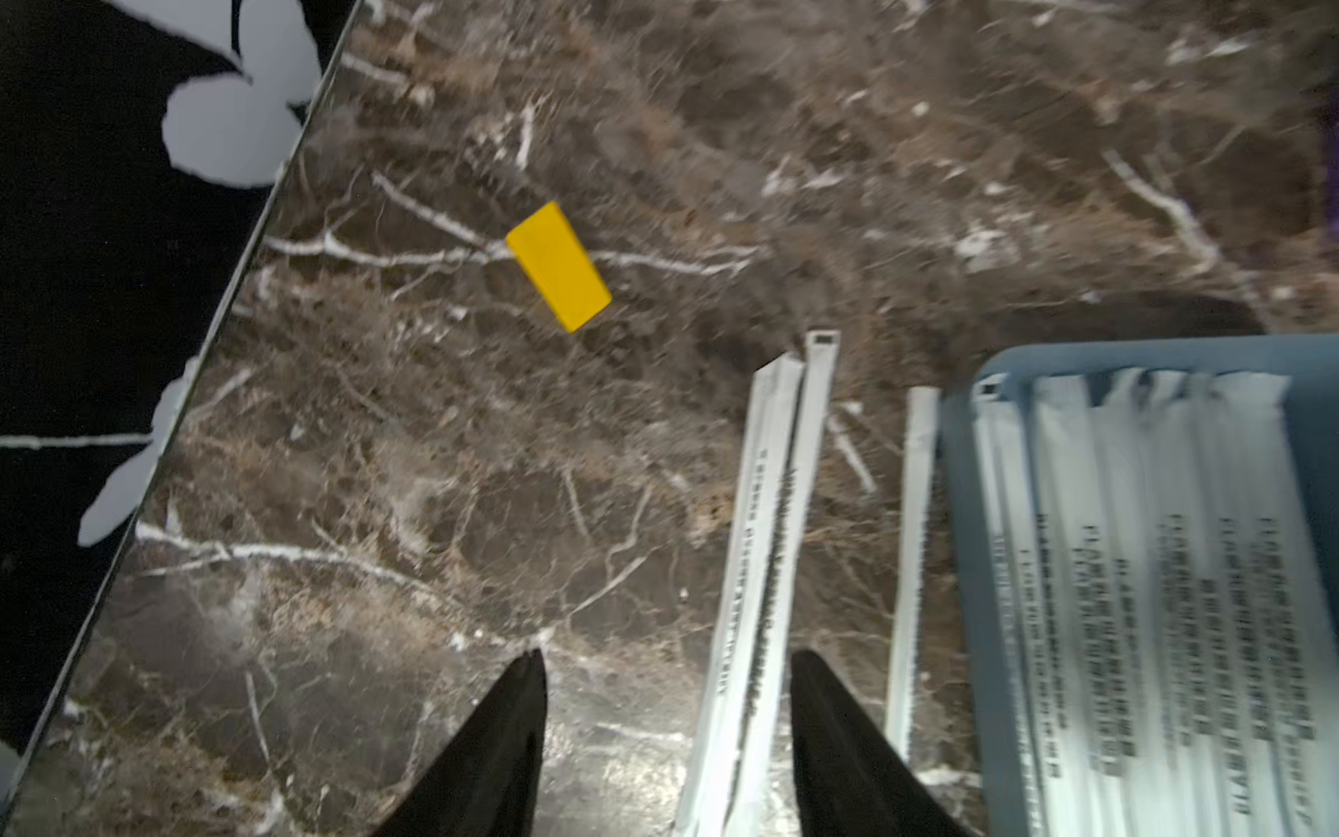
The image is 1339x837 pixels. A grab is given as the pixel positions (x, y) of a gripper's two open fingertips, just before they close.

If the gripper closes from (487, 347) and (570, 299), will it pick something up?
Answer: No

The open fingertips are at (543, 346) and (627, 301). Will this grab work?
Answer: No

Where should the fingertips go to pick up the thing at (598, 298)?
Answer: [[527, 308], [603, 249]]

